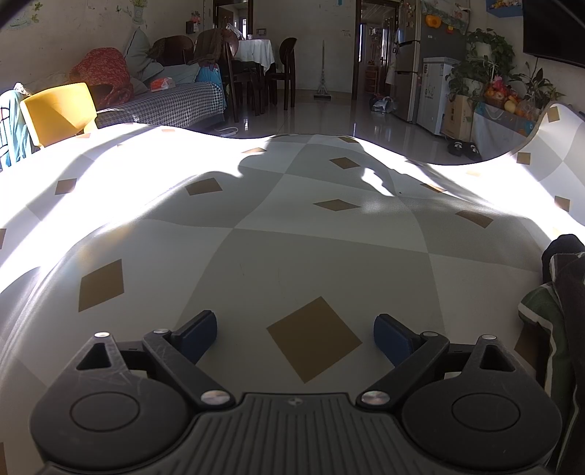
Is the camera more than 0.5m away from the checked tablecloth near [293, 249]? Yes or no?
no
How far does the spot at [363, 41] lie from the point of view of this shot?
3.38m
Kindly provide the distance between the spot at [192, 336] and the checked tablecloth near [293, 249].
0.12m
